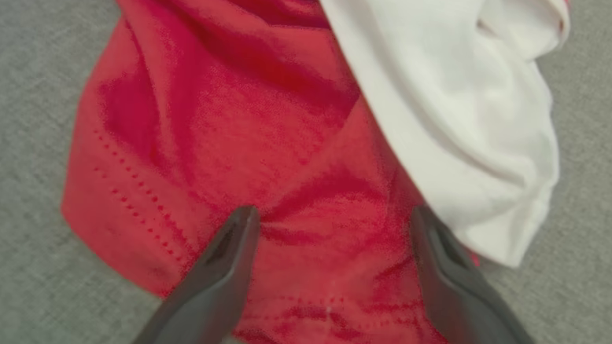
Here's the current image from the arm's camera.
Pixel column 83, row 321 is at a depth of 0.061 meters.
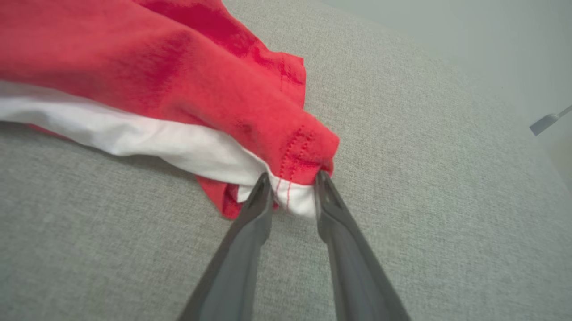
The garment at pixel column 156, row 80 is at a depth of 0.101 meters.
